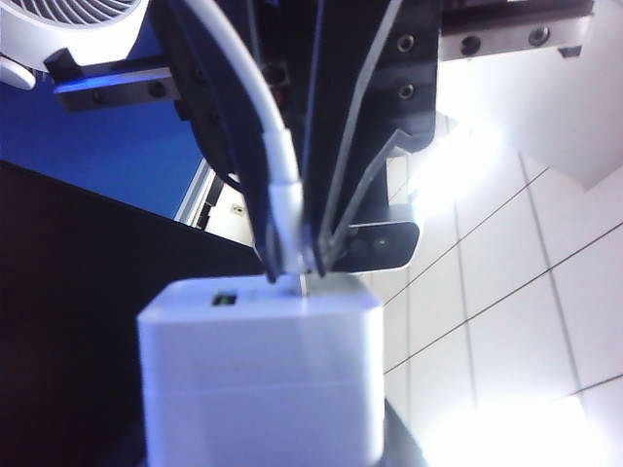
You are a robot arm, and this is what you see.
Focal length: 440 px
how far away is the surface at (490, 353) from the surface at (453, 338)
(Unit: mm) The distance separating the surface at (453, 338) and the surface at (490, 353) is roughly 326mm.
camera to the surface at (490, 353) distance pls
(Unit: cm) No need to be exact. Relative to the camera, the surface at (490, 353) sits at a depth of 240cm.
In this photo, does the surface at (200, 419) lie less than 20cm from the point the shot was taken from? Yes.
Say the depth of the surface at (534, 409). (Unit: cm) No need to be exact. The range from the camera to the surface at (534, 409) is 202cm.
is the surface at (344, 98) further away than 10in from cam No.
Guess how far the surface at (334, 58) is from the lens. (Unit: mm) Measured from the camera, the surface at (334, 58) is 101mm away.
